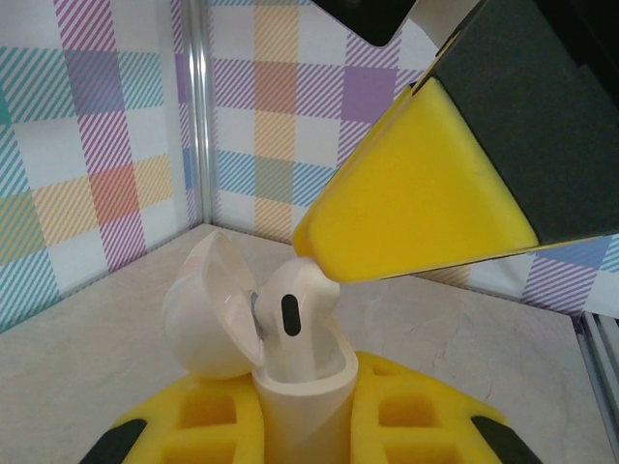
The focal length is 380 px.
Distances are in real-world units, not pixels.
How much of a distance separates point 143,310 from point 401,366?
0.544 metres

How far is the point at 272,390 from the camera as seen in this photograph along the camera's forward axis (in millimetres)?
66

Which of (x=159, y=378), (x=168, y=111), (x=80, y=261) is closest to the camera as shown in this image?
(x=159, y=378)

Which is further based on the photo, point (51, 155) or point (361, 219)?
point (51, 155)

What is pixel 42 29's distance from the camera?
1.595ft

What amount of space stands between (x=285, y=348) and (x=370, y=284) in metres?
0.589

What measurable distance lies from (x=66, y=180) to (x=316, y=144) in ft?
1.350

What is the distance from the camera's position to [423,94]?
6.4 centimetres

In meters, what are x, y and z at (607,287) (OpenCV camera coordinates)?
(0.467, 0.084, 0.578)

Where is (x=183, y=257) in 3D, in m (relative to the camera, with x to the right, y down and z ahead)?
(-0.223, 0.045, 0.701)

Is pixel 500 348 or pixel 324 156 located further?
pixel 324 156

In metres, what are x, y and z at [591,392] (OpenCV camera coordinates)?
(0.343, 0.191, 0.448)

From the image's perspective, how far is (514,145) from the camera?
65 millimetres

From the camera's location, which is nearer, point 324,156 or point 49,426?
point 49,426

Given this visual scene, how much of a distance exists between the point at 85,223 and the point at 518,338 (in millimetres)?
675

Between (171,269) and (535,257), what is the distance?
0.606 metres

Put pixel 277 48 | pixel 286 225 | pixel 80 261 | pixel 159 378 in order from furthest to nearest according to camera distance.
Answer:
1. pixel 286 225
2. pixel 277 48
3. pixel 80 261
4. pixel 159 378

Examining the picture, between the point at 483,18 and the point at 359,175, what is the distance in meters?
0.036

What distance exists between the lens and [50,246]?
1.812 ft

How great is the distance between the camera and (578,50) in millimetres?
71

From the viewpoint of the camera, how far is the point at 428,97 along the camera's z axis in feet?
0.210

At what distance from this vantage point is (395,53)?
59.3 centimetres

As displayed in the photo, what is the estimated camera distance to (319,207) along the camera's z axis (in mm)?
78
